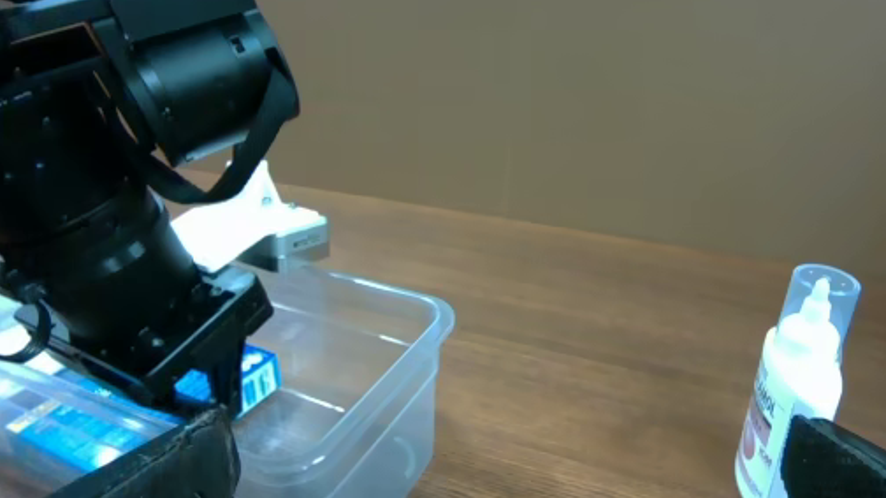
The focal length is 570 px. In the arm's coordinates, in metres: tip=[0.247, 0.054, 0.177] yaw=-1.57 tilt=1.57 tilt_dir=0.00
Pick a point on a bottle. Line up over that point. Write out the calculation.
Bottle: at (798, 384)
Going straight down, the gripper lands: below the picture
Error right in the picture ≈ 0.133 m
Error up in the picture ≈ 0.141 m
Picture right, in the arm's axes = (cos(yaw), sin(yaw)) = (cos(-1.57), sin(-1.57)) = (0.001, -1.000)
Picture up, in the arm's axes = (-sin(yaw), cos(yaw)) = (1.000, 0.001)
Move = error right × picture right + error up × picture up = 0.133 × (0.001, -1.000) + 0.141 × (1.000, 0.001) = (0.141, -0.133) m
New position = tip + move = (0.247, 0.054) + (0.141, -0.133) = (0.388, -0.079) m
Length of the move = √(0.141² + (-0.133)²) = 0.194 m
Lined up already (within 0.02 m)? 0.194 ≥ 0.02, so no
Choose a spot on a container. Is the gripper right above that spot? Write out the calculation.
Container: at (333, 439)
Going straight down, the gripper lands: below the picture
Error right in the picture ≈ -0.069 m
Error up in the picture ≈ 0.092 m
Picture right, in the arm's axes = (cos(yaw), sin(yaw)) = (cos(-1.57), sin(-1.57)) = (0.001, -1.000)
Picture up, in the arm's axes = (-sin(yaw), cos(yaw)) = (1.000, 0.001)
Move = error right × picture right + error up × picture up = -0.069 × (0.001, -1.000) + 0.092 × (1.000, 0.001) = (0.092, 0.069) m
New position = tip + move = (0.247, 0.054) + (0.092, 0.069) = (0.339, 0.123) m
Length of the move = √(0.092² + 0.069²) = 0.115 m
Lined up (within 0.02 m)? 0.115 ≥ 0.02, so no
